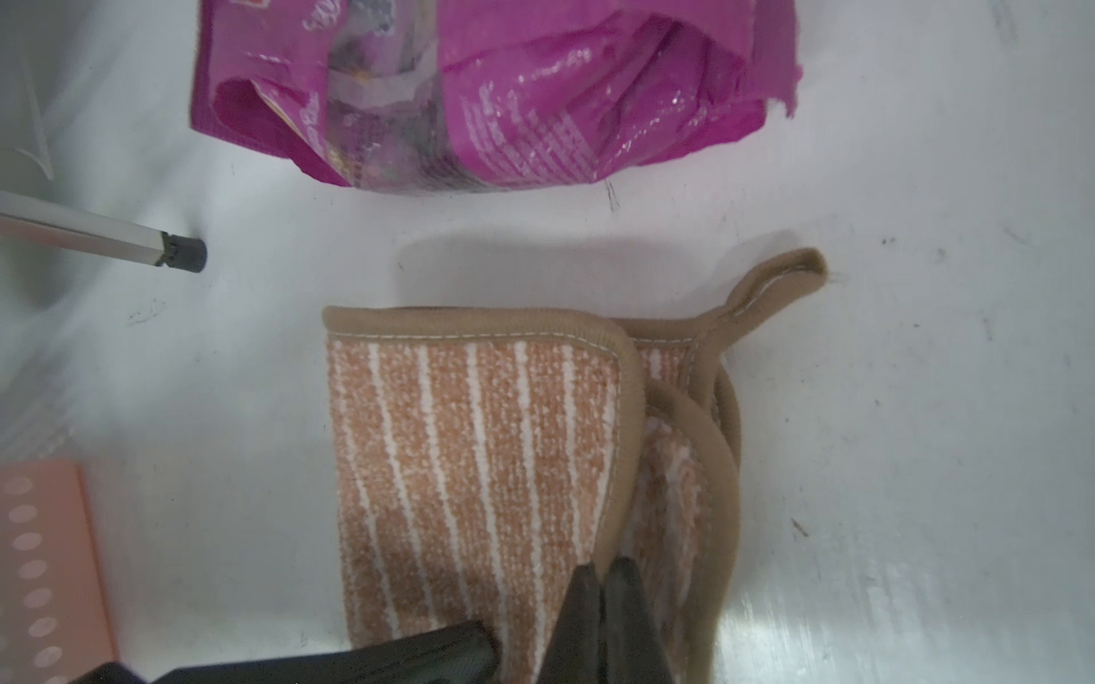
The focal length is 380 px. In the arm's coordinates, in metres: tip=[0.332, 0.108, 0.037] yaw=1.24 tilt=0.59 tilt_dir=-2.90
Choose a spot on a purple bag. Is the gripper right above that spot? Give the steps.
Purple bag: at (503, 89)
Spot straight below the gripper: (595, 559)
Error right in the picture ≈ -0.011 m
Error up in the picture ≈ 0.101 m
Picture right, in the arm's axes = (cos(yaw), sin(yaw)) = (cos(1.24), sin(1.24)) = (0.325, 0.946)
Picture up, in the arm's axes = (-sin(yaw), cos(yaw)) = (-0.946, 0.325)
Move = error right × picture right + error up × picture up = -0.011 × (0.325, 0.946) + 0.101 × (-0.946, 0.325) = (-0.099, 0.022) m
New position = tip + move = (0.332, 0.108) + (-0.099, 0.022) = (0.233, 0.130) m
Distance to move = √((-0.099)² + 0.022²) = 0.101 m
Lined up (within 0.02 m)? 0.101 ≥ 0.02, so no
